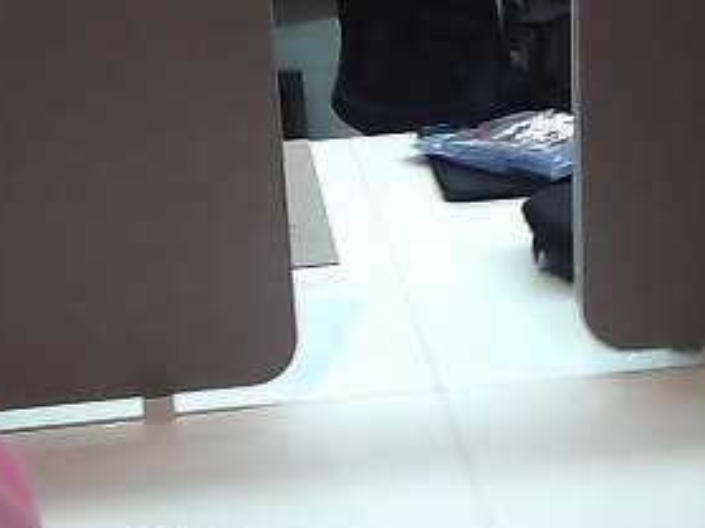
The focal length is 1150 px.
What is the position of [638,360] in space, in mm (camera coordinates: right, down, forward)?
(215, 71, 893)

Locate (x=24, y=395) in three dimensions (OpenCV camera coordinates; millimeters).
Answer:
(-233, 93, 822)

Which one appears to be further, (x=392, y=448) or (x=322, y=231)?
(x=322, y=231)

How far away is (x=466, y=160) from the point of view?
4.440 feet

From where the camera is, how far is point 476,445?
78.5 centimetres

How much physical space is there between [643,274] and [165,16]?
38.5cm

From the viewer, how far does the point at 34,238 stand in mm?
782

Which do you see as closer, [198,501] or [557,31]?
[198,501]

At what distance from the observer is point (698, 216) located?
81.8 centimetres

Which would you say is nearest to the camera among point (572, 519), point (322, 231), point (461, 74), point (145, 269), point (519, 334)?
point (572, 519)

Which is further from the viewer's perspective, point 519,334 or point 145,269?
point 519,334

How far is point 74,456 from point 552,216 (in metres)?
0.493

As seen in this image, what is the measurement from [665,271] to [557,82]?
8.066 feet

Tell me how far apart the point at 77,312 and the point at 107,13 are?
21.1cm

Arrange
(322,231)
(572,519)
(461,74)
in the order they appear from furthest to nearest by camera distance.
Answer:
1. (461,74)
2. (322,231)
3. (572,519)

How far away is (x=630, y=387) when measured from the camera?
0.850 m

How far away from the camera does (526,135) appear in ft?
4.400

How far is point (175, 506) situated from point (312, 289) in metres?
0.353

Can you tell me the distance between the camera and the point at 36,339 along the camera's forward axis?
808 millimetres

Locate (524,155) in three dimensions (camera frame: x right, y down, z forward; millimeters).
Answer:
(191, -121, 1280)

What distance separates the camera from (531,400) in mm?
841

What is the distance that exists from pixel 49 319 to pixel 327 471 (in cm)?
22.0

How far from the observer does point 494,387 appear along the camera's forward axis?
0.860 metres
